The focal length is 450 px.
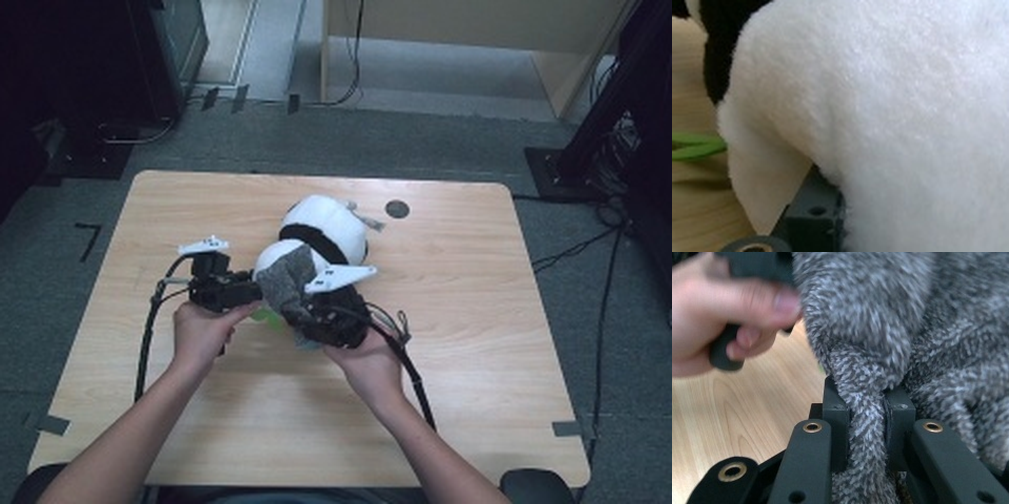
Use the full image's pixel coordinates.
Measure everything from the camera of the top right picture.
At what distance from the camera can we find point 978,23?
0.079 m

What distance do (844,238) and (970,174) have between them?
0.025m

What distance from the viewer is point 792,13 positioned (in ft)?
0.290

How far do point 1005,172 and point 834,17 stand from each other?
4.1cm

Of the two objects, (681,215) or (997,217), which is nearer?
(997,217)

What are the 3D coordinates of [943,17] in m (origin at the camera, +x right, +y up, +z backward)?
(0.018, 0.019, -0.080)

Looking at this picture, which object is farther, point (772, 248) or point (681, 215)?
point (681, 215)

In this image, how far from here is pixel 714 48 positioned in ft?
0.417

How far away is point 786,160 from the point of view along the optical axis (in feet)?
0.333

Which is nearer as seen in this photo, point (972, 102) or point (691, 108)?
point (972, 102)

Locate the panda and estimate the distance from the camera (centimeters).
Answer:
[970, 234], 7.0 centimeters

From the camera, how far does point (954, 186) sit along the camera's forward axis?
0.072 m

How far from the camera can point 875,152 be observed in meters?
0.077

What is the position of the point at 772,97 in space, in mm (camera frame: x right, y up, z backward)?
(-13, 5, -91)

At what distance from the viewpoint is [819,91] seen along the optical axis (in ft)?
0.274

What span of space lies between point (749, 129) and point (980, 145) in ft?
0.173

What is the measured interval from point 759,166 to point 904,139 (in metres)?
0.044

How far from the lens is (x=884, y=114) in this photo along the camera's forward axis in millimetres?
78
